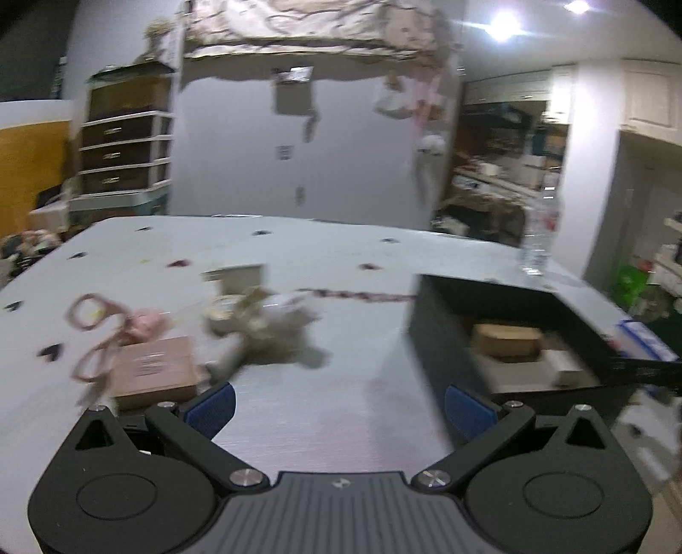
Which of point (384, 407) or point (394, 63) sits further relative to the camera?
point (394, 63)

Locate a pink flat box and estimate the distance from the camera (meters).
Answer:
(156,368), 0.214 meters

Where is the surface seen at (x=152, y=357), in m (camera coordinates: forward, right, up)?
(0.223, -0.152, -0.037)

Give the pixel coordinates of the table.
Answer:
(349,404)

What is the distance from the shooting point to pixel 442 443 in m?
0.212

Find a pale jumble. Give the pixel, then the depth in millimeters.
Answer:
[255, 324], 273 millimeters

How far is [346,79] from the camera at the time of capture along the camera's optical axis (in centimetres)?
98.2

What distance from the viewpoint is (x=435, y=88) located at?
100.8 cm

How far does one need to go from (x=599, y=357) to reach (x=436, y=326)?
19.5 centimetres

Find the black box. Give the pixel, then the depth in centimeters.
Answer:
(431, 341), 25.9 centimeters

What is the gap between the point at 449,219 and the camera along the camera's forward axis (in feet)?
4.164

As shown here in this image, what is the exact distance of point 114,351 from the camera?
221mm

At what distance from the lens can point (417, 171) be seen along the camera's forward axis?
1.202 m

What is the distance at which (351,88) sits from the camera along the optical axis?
1.004 metres

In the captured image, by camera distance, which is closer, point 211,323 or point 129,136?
point 211,323

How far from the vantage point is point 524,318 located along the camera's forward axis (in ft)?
1.130

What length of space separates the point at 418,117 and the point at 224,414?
130.9cm

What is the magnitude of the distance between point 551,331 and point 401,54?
3.823 feet

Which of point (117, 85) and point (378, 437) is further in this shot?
point (117, 85)

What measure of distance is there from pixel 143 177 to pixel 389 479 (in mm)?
1177

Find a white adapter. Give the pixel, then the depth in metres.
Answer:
[241,277], 0.335 metres

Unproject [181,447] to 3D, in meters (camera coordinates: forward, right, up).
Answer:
(0.068, -0.040, -0.034)
